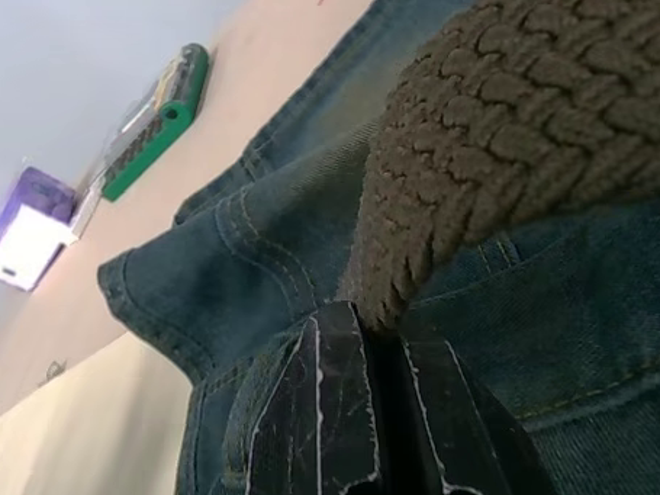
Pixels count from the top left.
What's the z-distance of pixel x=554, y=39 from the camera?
About 2.6in from the camera.

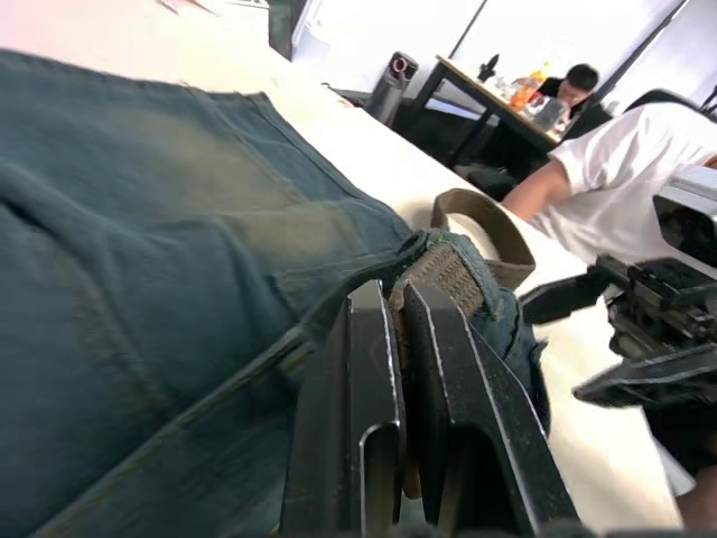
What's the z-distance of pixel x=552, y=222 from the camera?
About 38.4in from the camera.

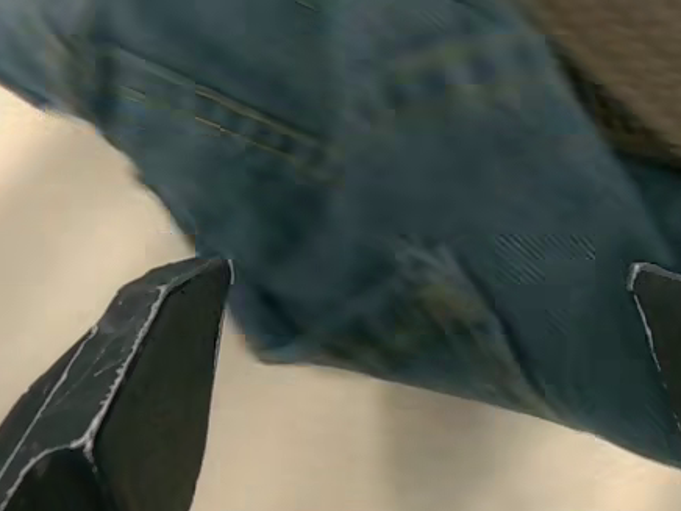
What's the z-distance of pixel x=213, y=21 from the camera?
About 5.6in from the camera.

